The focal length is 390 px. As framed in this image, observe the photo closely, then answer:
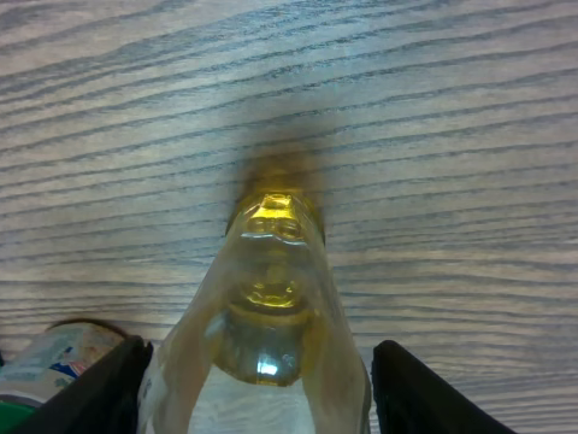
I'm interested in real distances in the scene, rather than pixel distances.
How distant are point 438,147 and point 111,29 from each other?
0.505ft

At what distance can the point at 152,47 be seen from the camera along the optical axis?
16.7 cm

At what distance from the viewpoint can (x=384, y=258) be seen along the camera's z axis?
0.627 feet

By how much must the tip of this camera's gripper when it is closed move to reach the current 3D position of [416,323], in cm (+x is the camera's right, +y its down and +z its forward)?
(6.8, 1.9, 10.5)

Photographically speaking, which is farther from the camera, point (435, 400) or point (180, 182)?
point (180, 182)

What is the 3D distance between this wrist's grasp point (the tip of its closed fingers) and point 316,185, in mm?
102

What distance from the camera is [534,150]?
7.04 inches

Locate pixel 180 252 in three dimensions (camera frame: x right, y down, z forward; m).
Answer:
(-0.054, 0.017, 0.190)

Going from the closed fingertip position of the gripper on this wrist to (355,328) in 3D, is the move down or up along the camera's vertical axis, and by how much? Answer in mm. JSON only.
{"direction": "down", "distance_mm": 22}

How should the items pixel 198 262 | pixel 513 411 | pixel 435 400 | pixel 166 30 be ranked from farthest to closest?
pixel 513 411 → pixel 198 262 → pixel 166 30 → pixel 435 400

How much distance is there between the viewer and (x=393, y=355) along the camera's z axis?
84 mm

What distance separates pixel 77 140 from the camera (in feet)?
0.580

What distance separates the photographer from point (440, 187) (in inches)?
7.20

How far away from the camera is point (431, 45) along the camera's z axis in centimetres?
16.8

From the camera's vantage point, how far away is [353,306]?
0.197 meters

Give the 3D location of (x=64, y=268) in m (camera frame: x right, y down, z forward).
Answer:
(-0.114, 0.026, 0.192)

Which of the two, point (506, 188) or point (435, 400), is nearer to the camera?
point (435, 400)

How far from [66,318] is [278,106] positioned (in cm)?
15.4

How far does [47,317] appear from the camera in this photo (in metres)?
0.199

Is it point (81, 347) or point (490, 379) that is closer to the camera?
point (81, 347)

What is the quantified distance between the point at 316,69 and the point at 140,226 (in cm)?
11.0

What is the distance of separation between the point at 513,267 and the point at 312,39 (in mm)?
143

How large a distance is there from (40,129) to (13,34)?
4.2cm

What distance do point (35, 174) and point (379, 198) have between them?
16.4 cm

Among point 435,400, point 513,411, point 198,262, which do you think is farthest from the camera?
point 513,411

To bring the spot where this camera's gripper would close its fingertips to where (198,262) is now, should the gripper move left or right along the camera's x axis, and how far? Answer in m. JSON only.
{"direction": "left", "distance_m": 0.041}

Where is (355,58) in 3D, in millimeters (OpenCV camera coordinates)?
(29, -68, 169)
